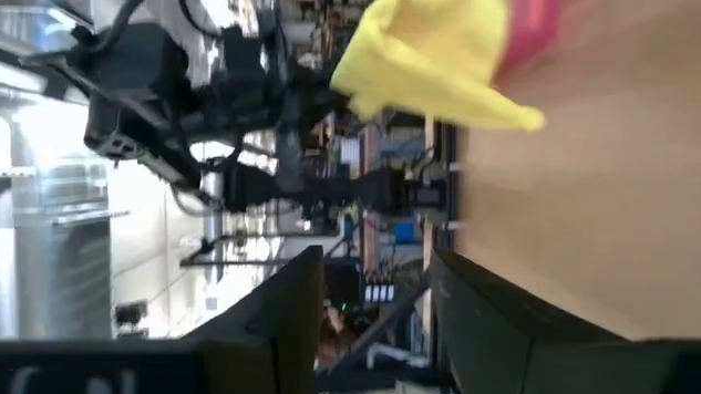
closest to cam between point (134, 311) and point (667, 100)? -> point (667, 100)
Along the viewing direction, how far away is point (446, 183)? Give it in cm. Just the number. -> 66.1
Am I right that point (547, 198) is closer to the camera than point (189, 244), or not? Write 1 for yes and 0 for no. -> 1
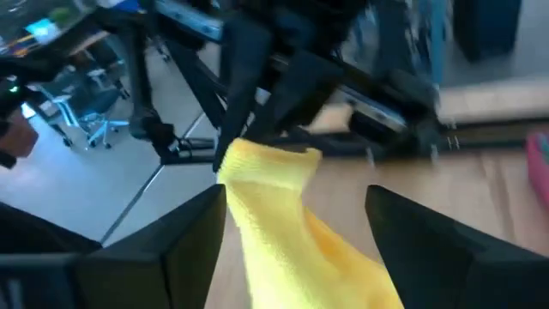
closest to cam between point (279, 92) and point (93, 78)? -> point (279, 92)
Along the viewing direction, how far away is point (341, 16)? Give it in cm. Just the number. -> 15.4
Am I right that point (410, 101) is closer to the camera than point (462, 268), or not? Write 1 for yes and 0 for no. -> 0
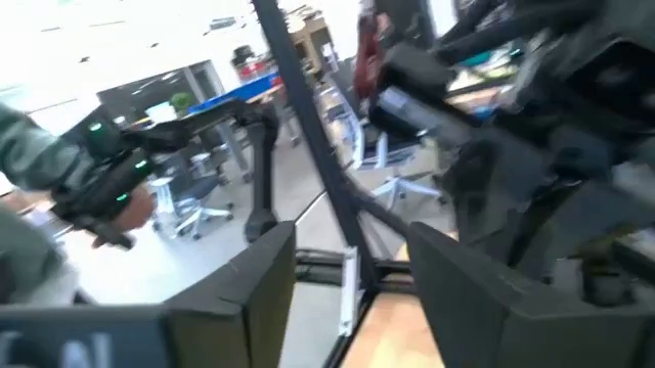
closest to cam between point (134, 91) and point (197, 275)? -> point (197, 275)
Along the viewing direction, how far away is point (403, 293)? Give it in cm. Just the number. -> 62.7
Am I right that point (153, 291) is closer to the camera than point (264, 237), or not? Write 1 for yes and 0 for no. -> 0
